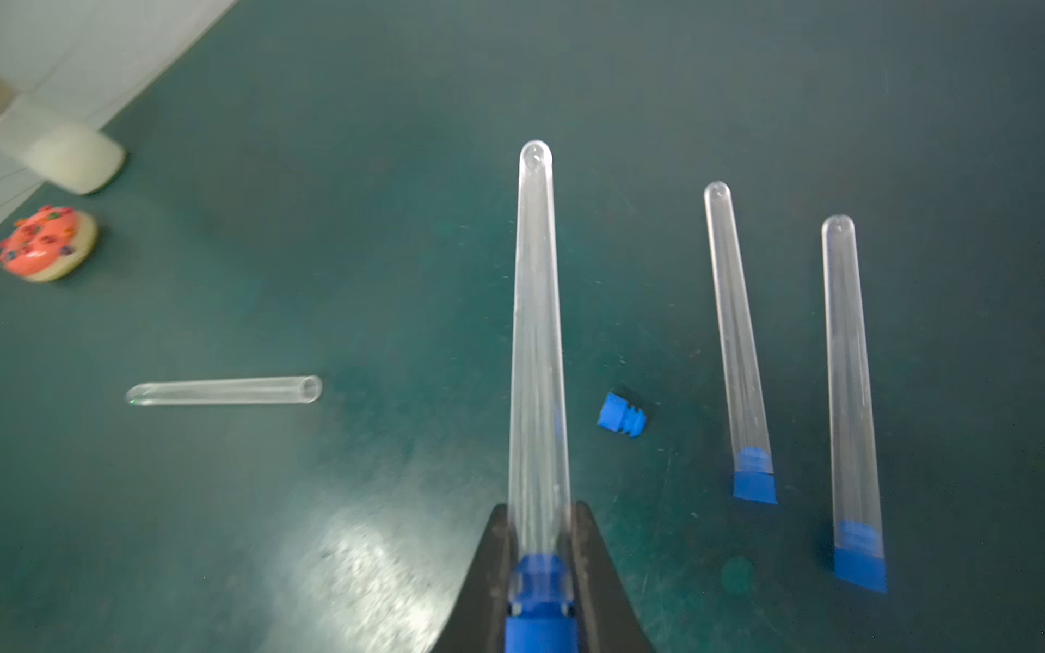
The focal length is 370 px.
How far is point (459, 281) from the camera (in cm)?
24.3
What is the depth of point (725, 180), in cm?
22.7
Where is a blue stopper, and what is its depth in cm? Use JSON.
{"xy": [618, 416], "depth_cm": 17.7}
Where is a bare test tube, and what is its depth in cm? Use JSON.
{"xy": [277, 388], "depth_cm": 24.3}
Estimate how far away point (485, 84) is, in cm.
31.2
